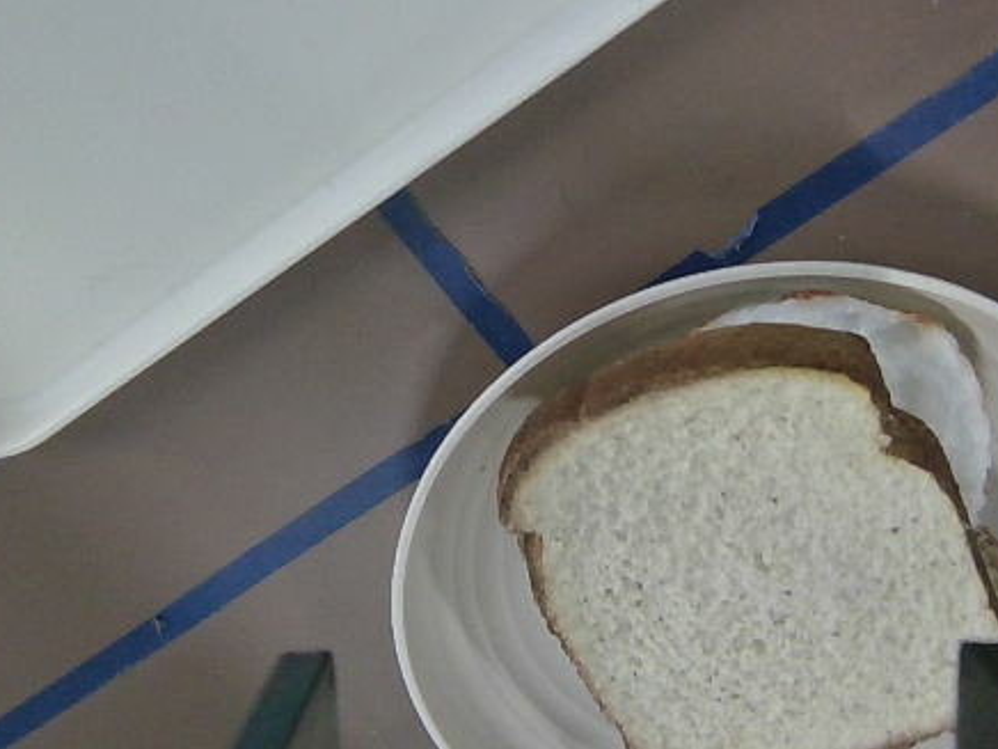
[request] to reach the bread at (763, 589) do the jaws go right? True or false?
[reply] true
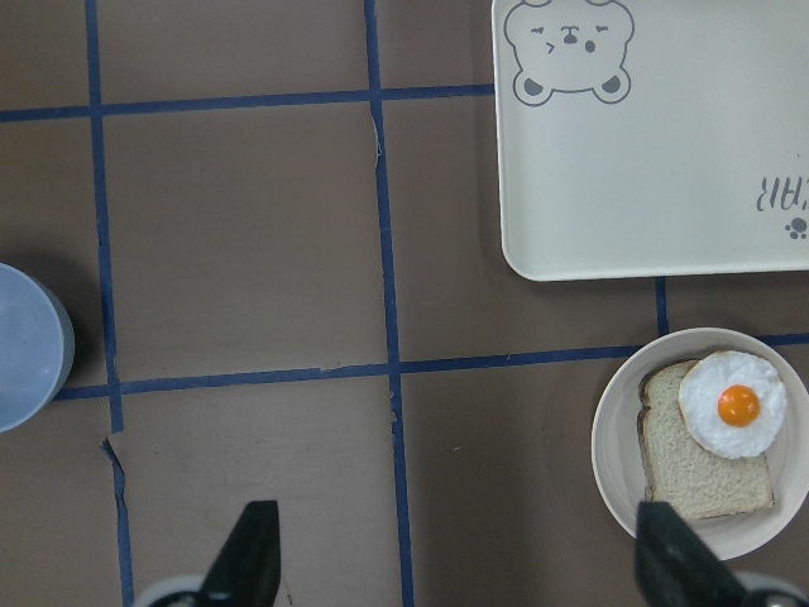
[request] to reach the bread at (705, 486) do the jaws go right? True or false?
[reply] true
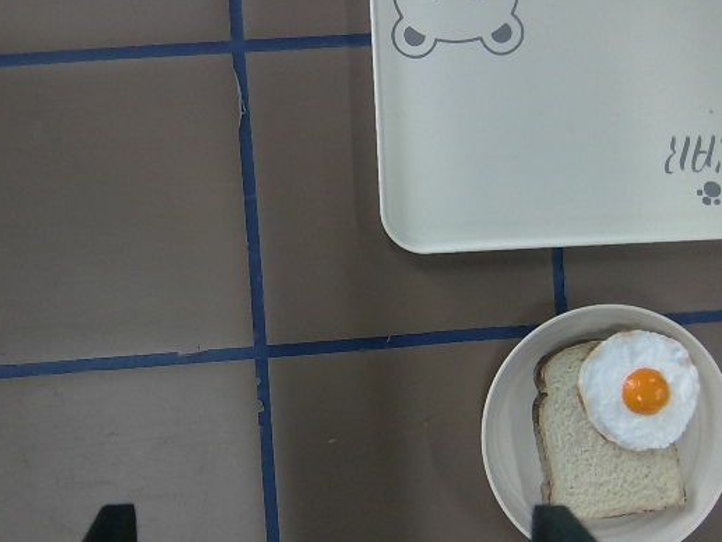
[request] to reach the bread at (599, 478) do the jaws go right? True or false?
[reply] true
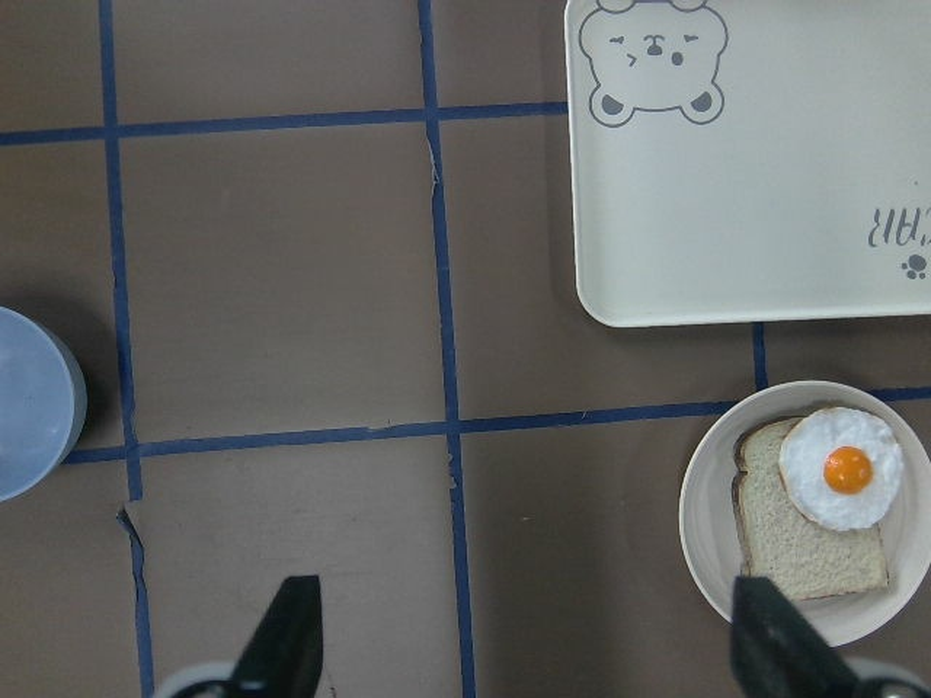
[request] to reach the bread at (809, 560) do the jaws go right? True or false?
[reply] true
